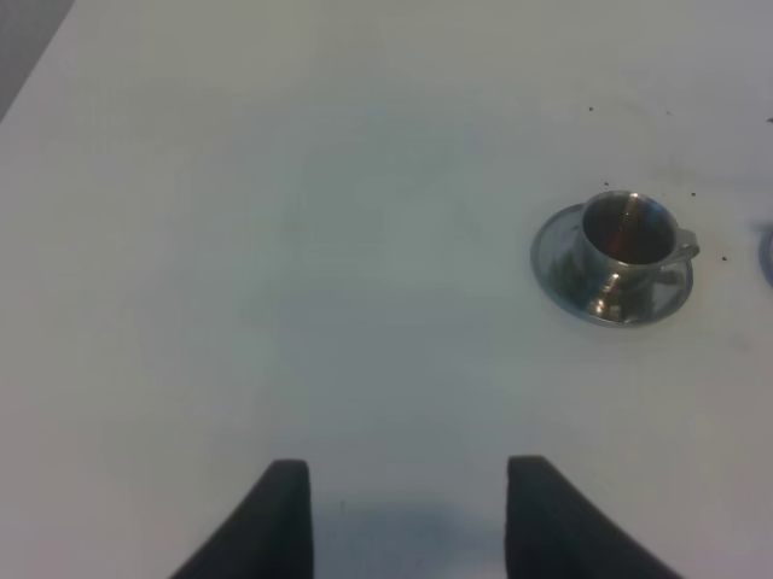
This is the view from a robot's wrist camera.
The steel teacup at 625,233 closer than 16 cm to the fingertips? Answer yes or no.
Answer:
No.
